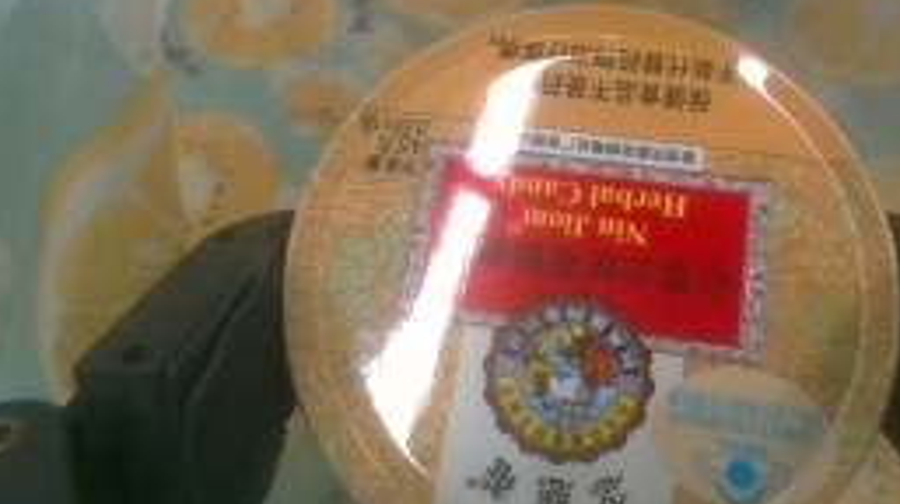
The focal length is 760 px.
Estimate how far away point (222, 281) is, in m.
0.076
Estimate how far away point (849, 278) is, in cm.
7.6
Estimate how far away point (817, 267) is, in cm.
7.6
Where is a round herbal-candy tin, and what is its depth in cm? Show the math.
Position in the image: (590, 285)
Endpoints: (288, 306), (898, 306)
Size in the image = 898 - 288 = 610 px
Real size ≈ 6.1 cm
Depth = focal length · real size / size in the image = 760 · 6.1 / 610 = 7.6 cm
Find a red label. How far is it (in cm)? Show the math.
Position in the image: (632, 243)
Endpoints: (431, 226), (748, 266)
Size in the image = √((748 - 431)² + (266 - 226)²) = 320 px
Real size ≈ 3.2 cm
Depth = focal length · real size / size in the image = 760 · 3.2 / 320 = 7.6 cm
